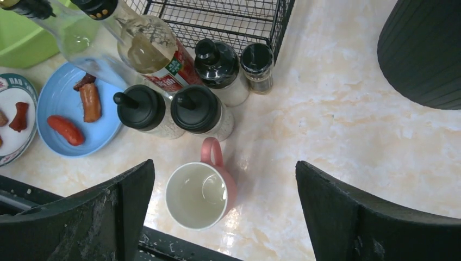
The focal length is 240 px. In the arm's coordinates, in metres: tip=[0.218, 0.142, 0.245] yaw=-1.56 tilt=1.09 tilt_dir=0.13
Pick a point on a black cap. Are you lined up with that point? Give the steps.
Black cap: pixel (195, 106)
Going straight down, the gripper lands at: (259, 175)
Offset right in the picture ≈ -0.067 m
Offset up in the picture ≈ 0.082 m
Picture right, in the arm's axes = (cos(yaw), sin(yaw)) = (cos(-1.56), sin(-1.56)) = (0.011, -1.000)
Picture up, in the arm's axes = (-sin(yaw), cos(yaw)) = (1.000, 0.011)
Move = offset right * picture right + offset up * picture up = -0.067 * (0.011, -1.000) + 0.082 * (1.000, 0.011) = (0.081, 0.068) m
Goal = tip + move = (0.218, 0.142) + (0.081, 0.068) = (0.299, 0.210) m
Distance to move = sqrt(0.081^2 + 0.068^2) = 0.106 m
Lined up (within 0.02 m)? 0.106 >= 0.02, so no
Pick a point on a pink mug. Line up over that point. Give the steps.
Pink mug: pixel (200, 185)
Going straight down, the gripper lands at: (259, 175)
Offset right in the picture ≈ -0.092 m
Offset up in the picture ≈ -0.016 m
Picture right, in the arm's axes = (cos(yaw), sin(yaw)) = (cos(-1.56), sin(-1.56)) = (0.011, -1.000)
Picture up, in the arm's axes = (-sin(yaw), cos(yaw)) = (1.000, 0.011)
Move = offset right * picture right + offset up * picture up = -0.092 * (0.011, -1.000) + (-0.016) * (1.000, 0.011) = (-0.017, 0.092) m
Goal = tip + move = (0.218, 0.142) + (-0.017, 0.092) = (0.201, 0.234) m
Distance to move = sqrt((-0.017)^2 + 0.092^2) = 0.094 m
Lined up to begin with (within 0.02 m)? 0.094 >= 0.02, so no
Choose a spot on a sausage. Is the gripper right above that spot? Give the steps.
Sausage: pixel (60, 123)
Going straight down, the gripper lands at: (259, 175)
Offset right in the picture ≈ -0.370 m
Offset up in the picture ≈ 0.094 m
Picture right, in the arm's axes = (cos(yaw), sin(yaw)) = (cos(-1.56), sin(-1.56)) = (0.011, -1.000)
Picture up, in the arm's axes = (-sin(yaw), cos(yaw)) = (1.000, 0.011)
Move = offset right * picture right + offset up * picture up = -0.370 * (0.011, -1.000) + 0.094 * (1.000, 0.011) = (0.090, 0.371) m
Goal = tip + move = (0.218, 0.142) + (0.090, 0.371) = (0.308, 0.513) m
Distance to move = sqrt(0.090^2 + 0.371^2) = 0.382 m
Lined up (within 0.02 m)? 0.382 >= 0.02, so no
